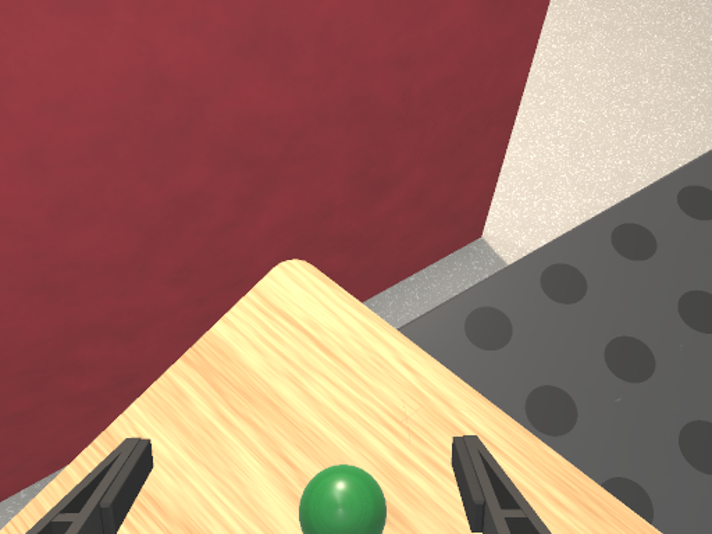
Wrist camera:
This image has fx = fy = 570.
Find how much the ball is above or below the end effector axis, per the wrist camera. [cm] Number only. Use signs: + is up.
-9.2
In 3D, how far are the fingertips from point x=127, y=3? [cm] Number only.
43.9
Could you work out the full three-part move from my fingertips to point x=109, y=41? [cm] Number only. Count left and up and forward as positive.
(18.4, 12.3, 38.9)
L/R offset to the ball from the tips? [cm] Number only. Use signs: + is left.
-0.6
